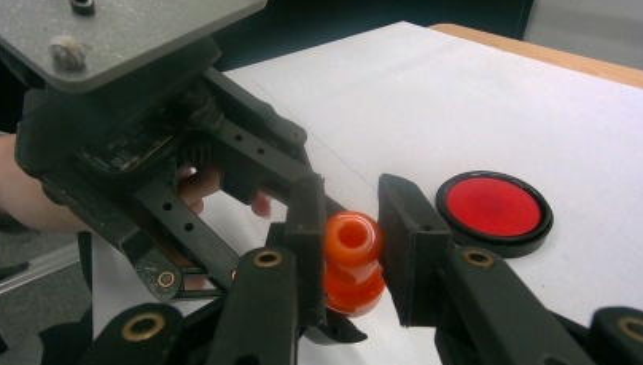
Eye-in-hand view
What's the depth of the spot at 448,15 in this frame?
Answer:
Maybe 43.1 in.
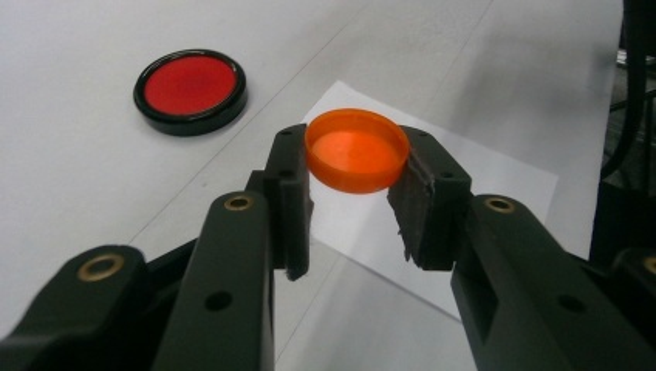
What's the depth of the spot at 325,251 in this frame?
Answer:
Maybe 6.6 in.
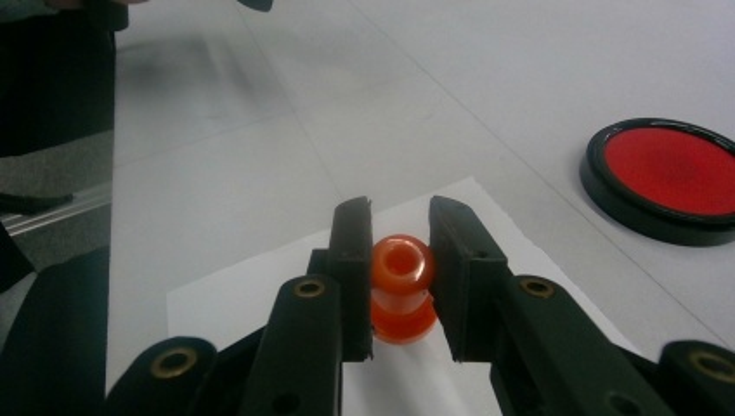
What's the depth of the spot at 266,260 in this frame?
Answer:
Maybe 6.4 in.
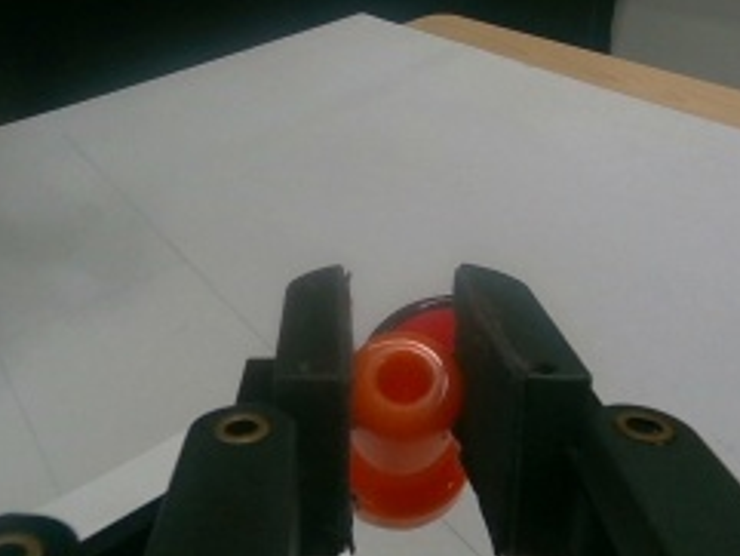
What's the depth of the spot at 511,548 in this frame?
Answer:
Maybe 3.1 in.
